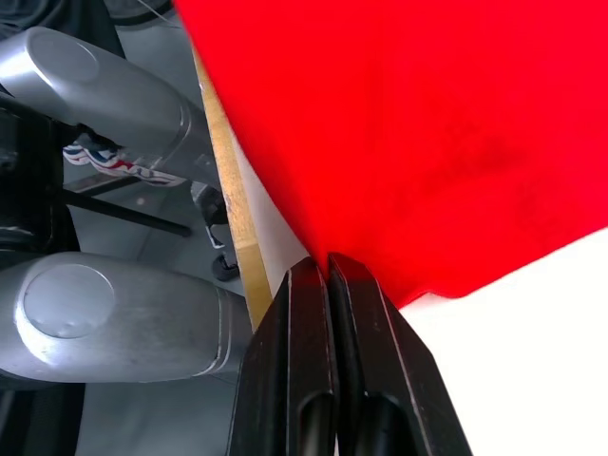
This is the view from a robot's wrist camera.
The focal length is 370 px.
Operator: Report the depth value at the spot at 9,244. Give it in cm. Digits only.
Robot: 28.3
Operator: Guess how far the spot at 34,111 is from the lens. Give it in cm. Digits only.
Robot: 29.5
Operator: camera to the spot at 75,330 distance pls
Give it in cm. Digits only.
Robot: 25.3
Operator: What is the direct line distance between the spot at 9,244 and the spot at 219,320 (cm)? Digits only.
Robot: 17.6
Operator: what depth is the spot at 332,361 at
Give it in cm. Digits only.
Robot: 5.8
